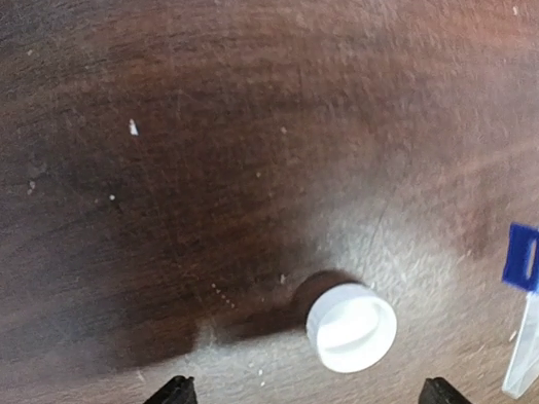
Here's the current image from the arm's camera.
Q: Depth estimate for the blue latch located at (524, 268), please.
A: About 115 millimetres.
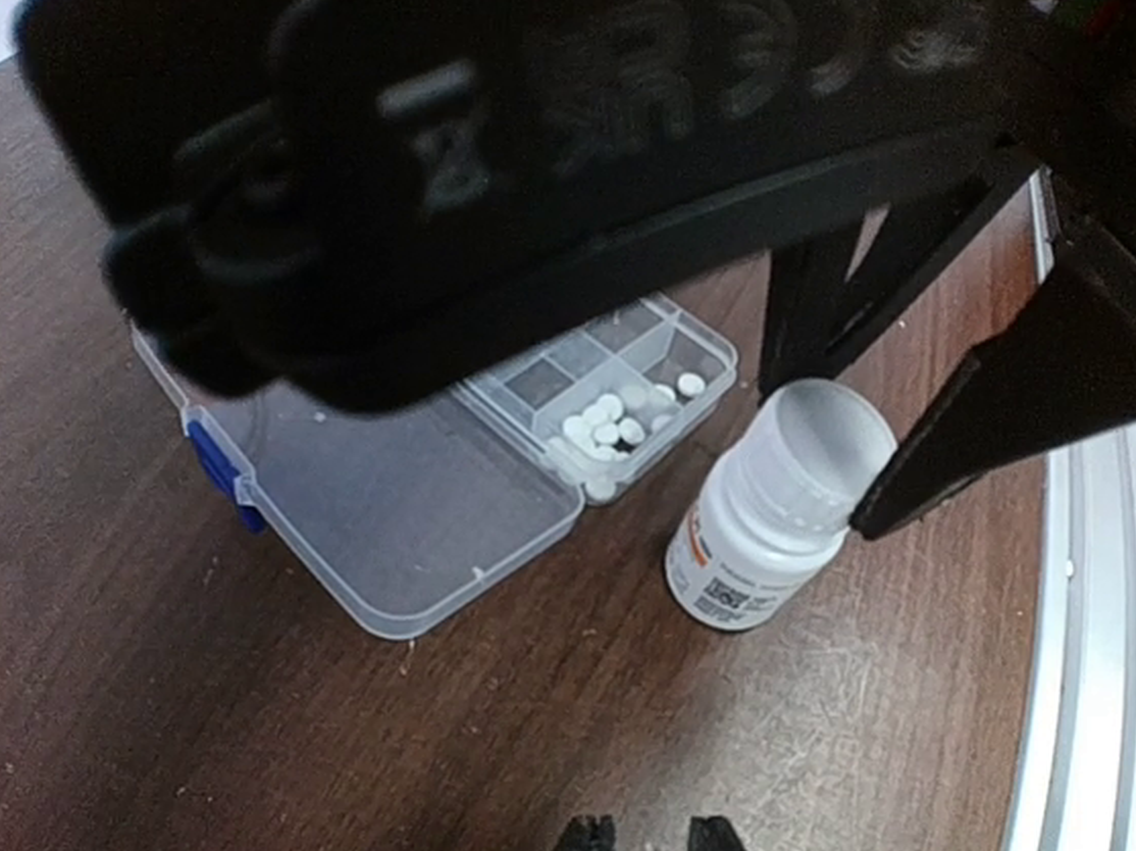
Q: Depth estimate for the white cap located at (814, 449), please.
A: About 124 millimetres.
